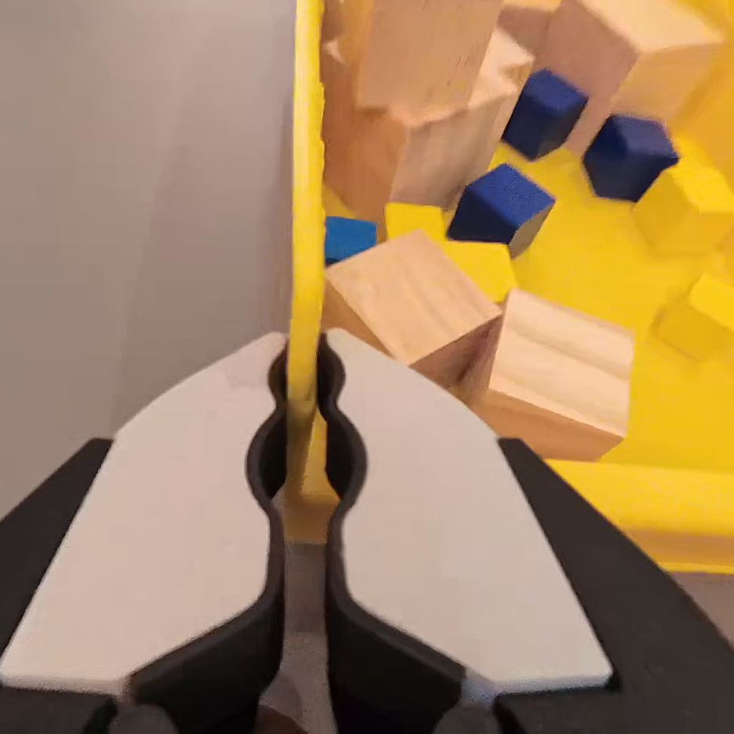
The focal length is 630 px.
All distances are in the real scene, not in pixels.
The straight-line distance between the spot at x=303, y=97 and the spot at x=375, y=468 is 8.5 cm.
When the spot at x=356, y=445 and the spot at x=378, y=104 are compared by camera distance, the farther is the spot at x=378, y=104.
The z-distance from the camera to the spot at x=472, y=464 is 9.2 cm.
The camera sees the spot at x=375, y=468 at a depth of 9.0 cm.
